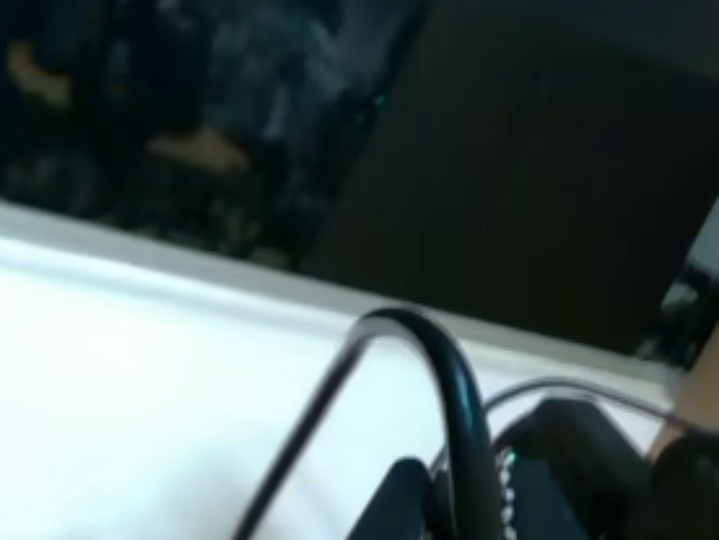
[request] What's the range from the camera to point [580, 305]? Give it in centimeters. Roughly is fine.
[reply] Roughly 98 centimeters from the viewpoint.
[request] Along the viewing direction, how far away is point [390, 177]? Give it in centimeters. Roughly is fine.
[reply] I'd estimate 77 centimeters.
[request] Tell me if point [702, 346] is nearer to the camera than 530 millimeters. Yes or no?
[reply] no
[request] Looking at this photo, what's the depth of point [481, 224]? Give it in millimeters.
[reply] Somewhere near 852 millimeters.
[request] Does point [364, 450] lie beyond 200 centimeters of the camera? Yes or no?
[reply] no
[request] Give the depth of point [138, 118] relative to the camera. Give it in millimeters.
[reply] It's roughly 642 millimeters from the lens.
